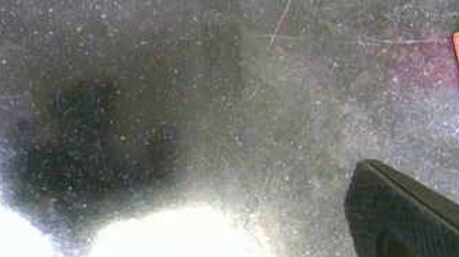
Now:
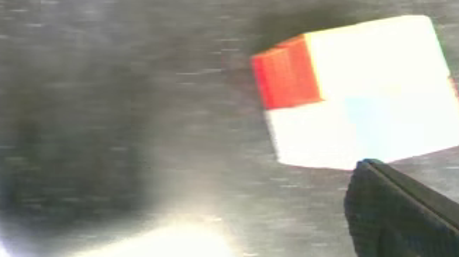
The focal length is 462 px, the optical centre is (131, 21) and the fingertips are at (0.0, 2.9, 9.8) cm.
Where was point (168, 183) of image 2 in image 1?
[358, 140]
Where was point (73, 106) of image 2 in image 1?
[278, 56]
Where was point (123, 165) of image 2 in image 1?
[317, 117]
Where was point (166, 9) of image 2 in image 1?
out of view
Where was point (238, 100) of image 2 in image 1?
[430, 72]
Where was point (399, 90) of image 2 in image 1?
out of view
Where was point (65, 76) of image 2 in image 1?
[272, 28]
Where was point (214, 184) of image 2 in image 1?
[403, 148]
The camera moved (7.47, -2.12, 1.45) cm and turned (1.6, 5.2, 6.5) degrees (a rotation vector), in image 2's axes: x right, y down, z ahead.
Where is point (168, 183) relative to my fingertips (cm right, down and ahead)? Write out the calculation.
Same point in image 1: (358, 140)
Lens distortion: small
With the camera's turn undone = (358, 140) rotated by (-1.6, -5.2, -6.5) degrees = (322, 125)
Parallax in x = 322 − 168 = 154 px
Pixels from centre = 322 − 131 = 191 px
Depth = (focal length × move right − pixels from centre × move ahead) / parallax = (462 × 7.47 − 191 × 1.45) / 154 = (3451.14 − 276.95) / 154 = 3174.19 / 154 = 20.6 cm
Right of the camera = (x − centre x) × depth / focal length = (168 − 131) × 20.6 / 462 = 1.6 cm
Down from the camera = (y − centre y) × depth / focal length = (183 − 21) × 20.6 / 462 = 7.2 cm
From the fingertips = (right, down, depth) − fingertips = (1.6, 7.2, 20.6) − (0.0, 2.9, 9.8) = (1.6, 4.3, 10.8) cm
Would closing now pinch that exact spot? no
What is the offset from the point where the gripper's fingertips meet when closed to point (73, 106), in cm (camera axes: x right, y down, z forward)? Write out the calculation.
Same point in image 1: (278, 56)
Lens distortion: small
With the camera's turn undone = (278, 56) rotated by (-1.6, -5.2, -6.5) degrees = (237, 54)
Parallax in x = 237 − 73 = 164 px
Pixels from centre = 237 − 131 = 106 px
Depth = (focal length × move right − pixels from centre × move ahead) / parallax = (462 × 7.47 − 106 × 1.45) / 164 = (3451.14 − 153.7) / 164 = 3297.44 / 164 = 20.1 cm
Right of the camera = (x − centre x) × depth / focal length = (73 − 131) × 20.1 / 462 = -2.5 cm
Down from the camera = (y − centre y) × depth / focal length = (106 − 21) × 20.1 / 462 = 3.7 cm
From the fingertips = (right, down, depth) − fingertips = (-2.5, 3.7, 20.1) − (0.0, 2.9, 9.8) = (-2.5, 0.8, 10.3) cm
Would closing now pinch that exact spot? no
